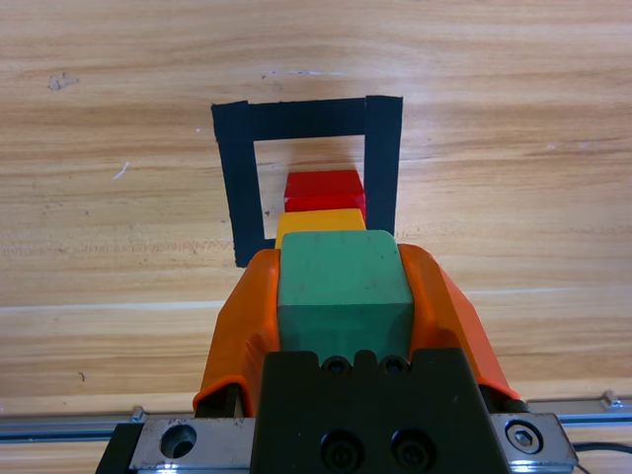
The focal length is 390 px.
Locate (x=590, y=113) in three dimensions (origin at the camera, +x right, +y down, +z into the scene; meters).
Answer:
(0.150, -0.070, 0.210)

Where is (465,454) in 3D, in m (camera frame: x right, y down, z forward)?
(0.024, 0.034, 0.061)

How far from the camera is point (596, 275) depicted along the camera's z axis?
0.261m

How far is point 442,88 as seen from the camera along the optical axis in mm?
204

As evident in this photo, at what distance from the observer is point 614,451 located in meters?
0.353

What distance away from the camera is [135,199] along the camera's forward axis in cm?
23.4

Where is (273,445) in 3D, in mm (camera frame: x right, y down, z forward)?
(-7, 34, 63)

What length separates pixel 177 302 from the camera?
0.886 feet

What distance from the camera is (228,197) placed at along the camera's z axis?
23.3 cm

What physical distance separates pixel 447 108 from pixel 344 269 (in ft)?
0.443

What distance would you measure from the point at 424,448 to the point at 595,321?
0.287 m

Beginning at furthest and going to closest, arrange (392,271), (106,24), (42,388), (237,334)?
(42,388)
(106,24)
(392,271)
(237,334)

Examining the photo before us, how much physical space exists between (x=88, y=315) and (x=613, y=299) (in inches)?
14.68

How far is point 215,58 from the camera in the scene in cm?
19.7

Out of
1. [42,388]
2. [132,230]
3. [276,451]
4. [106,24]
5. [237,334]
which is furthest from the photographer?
[42,388]

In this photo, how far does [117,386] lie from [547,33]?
37.3 centimetres

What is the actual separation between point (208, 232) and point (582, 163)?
227 millimetres

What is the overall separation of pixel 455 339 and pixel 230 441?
5.7 centimetres

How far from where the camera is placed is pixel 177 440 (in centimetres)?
7.6

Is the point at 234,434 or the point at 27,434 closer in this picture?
the point at 234,434

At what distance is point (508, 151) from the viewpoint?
0.723ft

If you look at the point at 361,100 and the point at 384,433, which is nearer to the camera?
the point at 384,433

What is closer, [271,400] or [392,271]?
[271,400]
